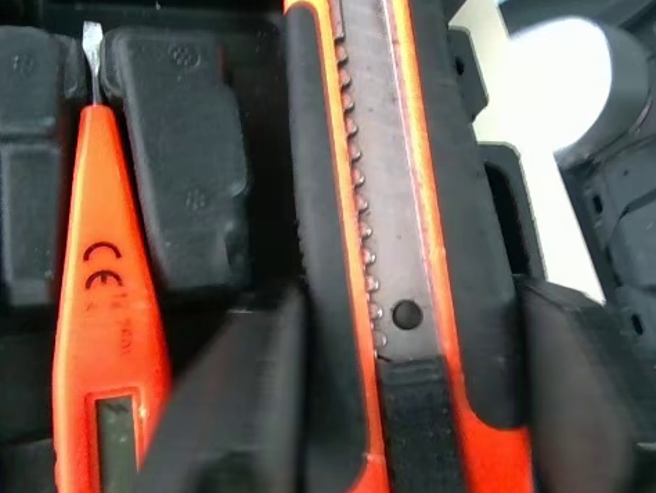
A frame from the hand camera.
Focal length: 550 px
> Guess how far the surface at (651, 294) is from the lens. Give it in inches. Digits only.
11.6
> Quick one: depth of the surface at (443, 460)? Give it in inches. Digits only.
3.2
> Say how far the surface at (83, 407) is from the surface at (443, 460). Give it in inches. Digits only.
2.1
